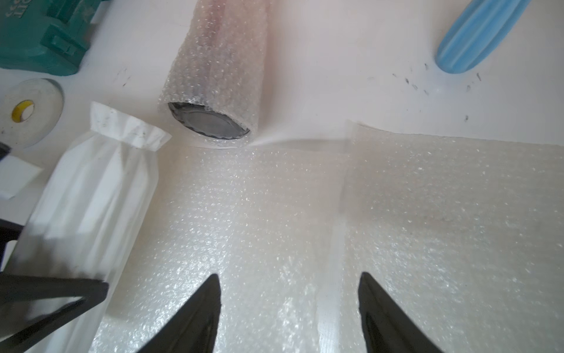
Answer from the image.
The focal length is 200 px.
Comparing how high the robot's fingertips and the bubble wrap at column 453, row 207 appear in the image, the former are lower.
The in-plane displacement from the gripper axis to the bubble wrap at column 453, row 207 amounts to 21 cm to the right and 6 cm down.
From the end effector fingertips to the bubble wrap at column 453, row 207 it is 26 cm.
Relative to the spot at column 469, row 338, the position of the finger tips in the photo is higher.
